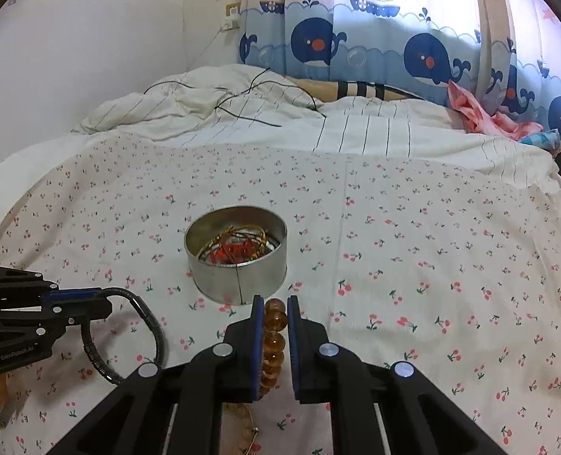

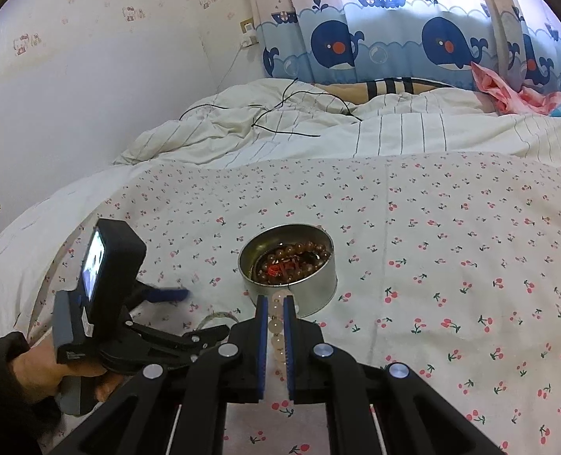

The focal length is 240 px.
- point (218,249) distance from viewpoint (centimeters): 33.8
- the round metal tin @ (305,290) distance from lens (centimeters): 21.0
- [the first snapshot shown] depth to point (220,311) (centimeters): 20.1
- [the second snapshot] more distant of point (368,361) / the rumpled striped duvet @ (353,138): rumpled striped duvet @ (353,138)
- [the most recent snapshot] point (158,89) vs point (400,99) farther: point (158,89)
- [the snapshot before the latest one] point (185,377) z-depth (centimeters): 6.0
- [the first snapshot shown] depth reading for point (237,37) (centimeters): 85.0
